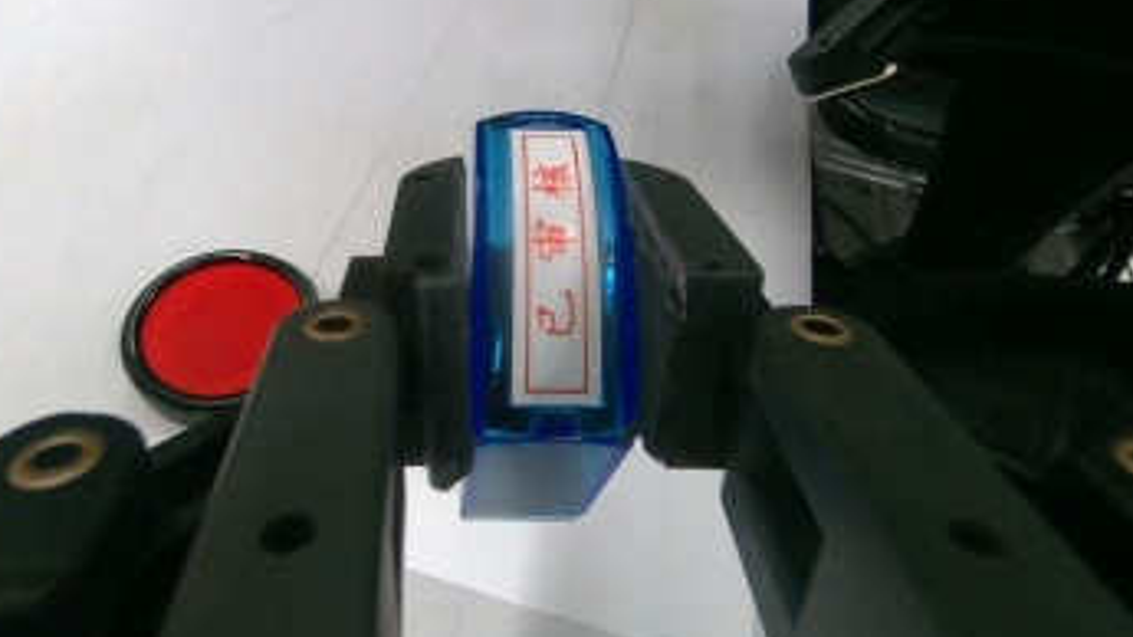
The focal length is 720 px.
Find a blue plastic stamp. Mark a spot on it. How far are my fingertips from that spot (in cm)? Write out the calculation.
Where the fingertips would meet: pixel (520, 258), depth: about 10.8 cm
Blue plastic stamp: pixel (553, 329), depth: about 8.3 cm
Ahead = object depth - fingertip depth = 8.3 - 10.8 = -2.5 cm
Right of the fingertips: about 0.3 cm
Down from the fingertips: about 0.9 cm
Distance = sqrt(ahead^2 + right^2 + down^2) = sqrt((-2.5)^2 + 0.3^2 + 0.9^2) = 2.7 cm
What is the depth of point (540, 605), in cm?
21.8
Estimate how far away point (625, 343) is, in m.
0.089
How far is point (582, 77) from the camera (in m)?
0.378
